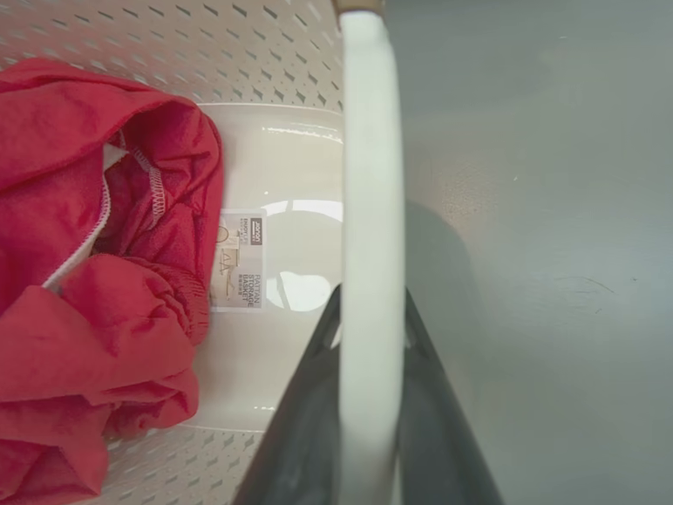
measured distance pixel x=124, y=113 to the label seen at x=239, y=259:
8.9 centimetres.
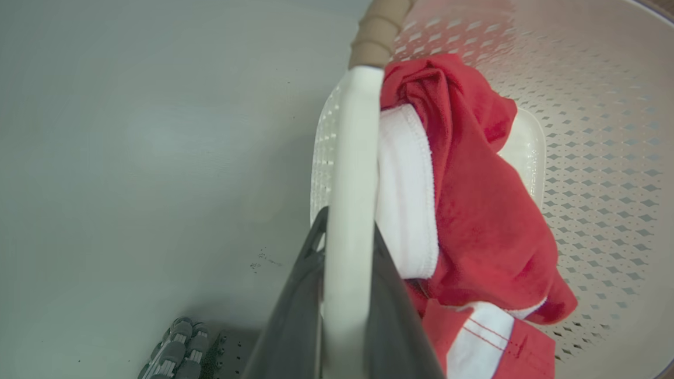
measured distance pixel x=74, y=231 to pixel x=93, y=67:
17.6 centimetres.
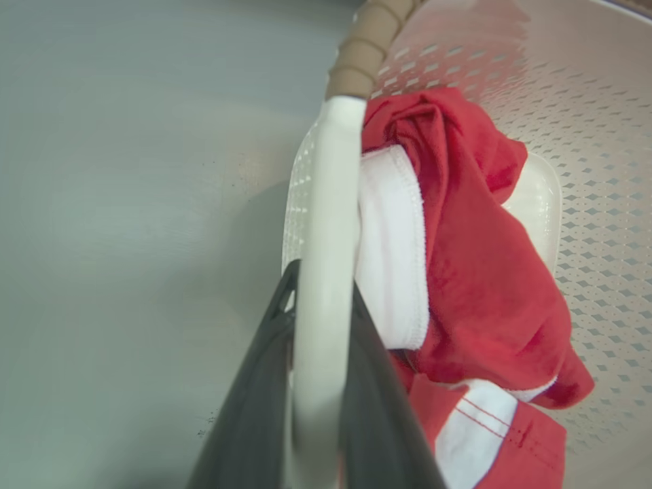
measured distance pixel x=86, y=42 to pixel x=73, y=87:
2.8 centimetres.
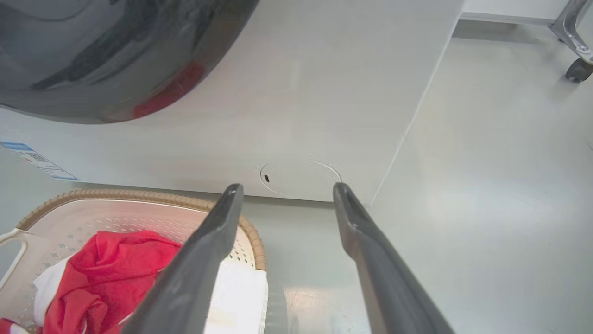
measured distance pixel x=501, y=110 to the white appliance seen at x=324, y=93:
53.6 centimetres.
